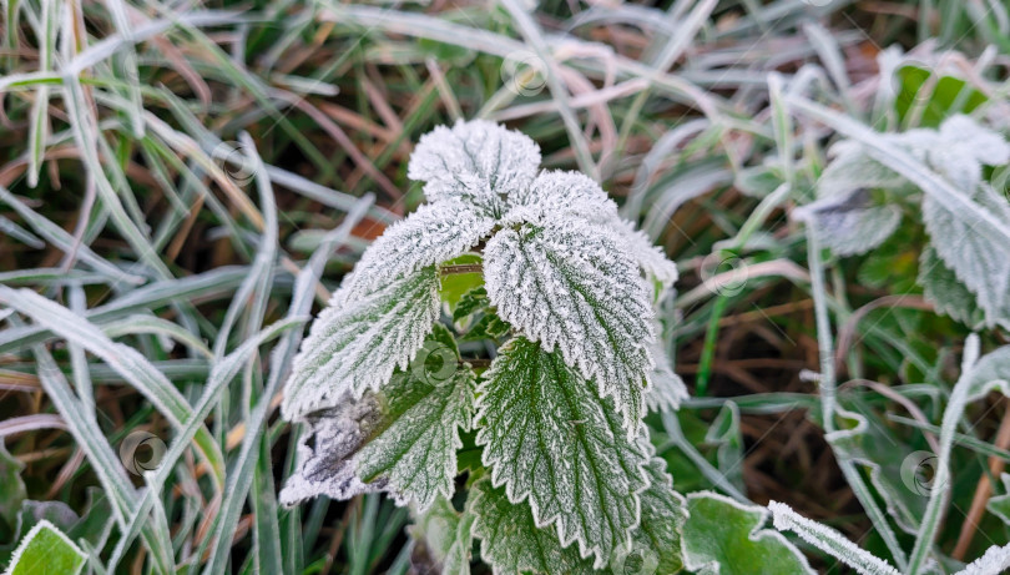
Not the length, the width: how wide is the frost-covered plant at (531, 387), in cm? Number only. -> 12
